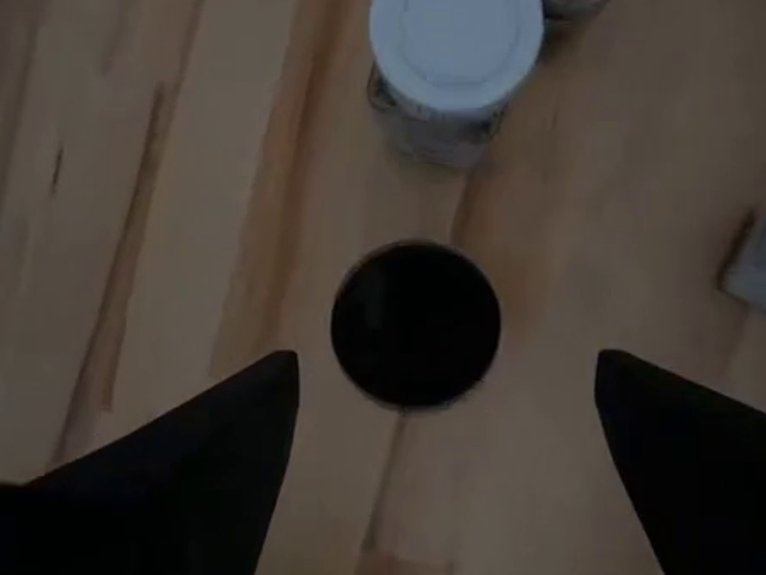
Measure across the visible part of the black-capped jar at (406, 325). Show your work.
Real size: about 4.2 cm
Opposite edges: (330, 325), (500, 325)
Size in the image = 500 - 330 = 170 px
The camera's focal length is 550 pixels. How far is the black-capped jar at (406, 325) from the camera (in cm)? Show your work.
Depth = focal length * real size / size in the image = 550 * 4.2 / 170 = 13.6 cm
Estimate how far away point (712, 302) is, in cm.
25.5
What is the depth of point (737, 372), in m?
0.258
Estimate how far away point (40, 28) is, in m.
0.252
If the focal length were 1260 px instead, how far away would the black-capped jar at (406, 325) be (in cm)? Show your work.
Depth = focal length * real size / size in the image = 1260 * 4.2 / 170 = 31.1 cm
